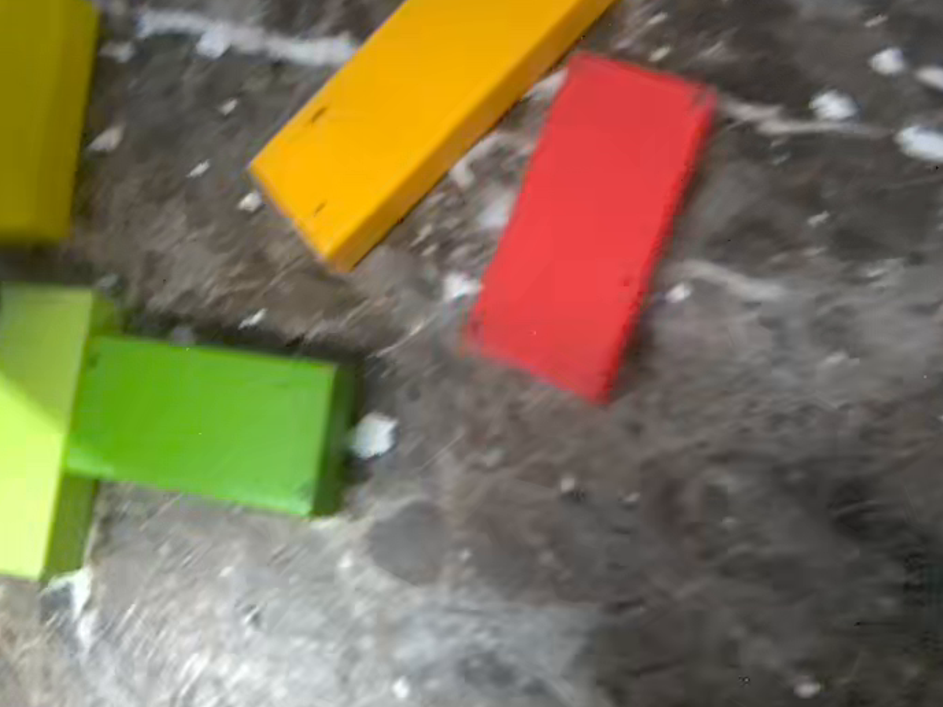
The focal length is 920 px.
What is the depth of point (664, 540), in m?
0.177
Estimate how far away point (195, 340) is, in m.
0.217
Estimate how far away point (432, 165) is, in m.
0.196
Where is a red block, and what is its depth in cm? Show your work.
Position in the image: (628, 125)
Edges: (533, 373), (647, 70)
Span in the image = sqrt((647 - 533)^2 + (373 - 70)^2) = 324 px
True span: about 6.0 cm
Distance from the camera = focal length * true span / span in the image = 920 * 6.0 / 324 = 17.0 cm
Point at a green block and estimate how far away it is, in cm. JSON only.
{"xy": [199, 422], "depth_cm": 19.5}
